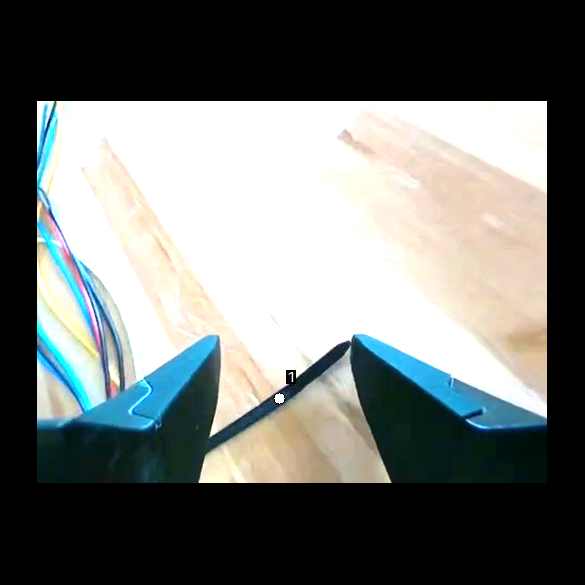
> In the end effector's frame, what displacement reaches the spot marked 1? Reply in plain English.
0.3 cm left, 2.2 cm down and 0.6 cm forward in the gripper frame.
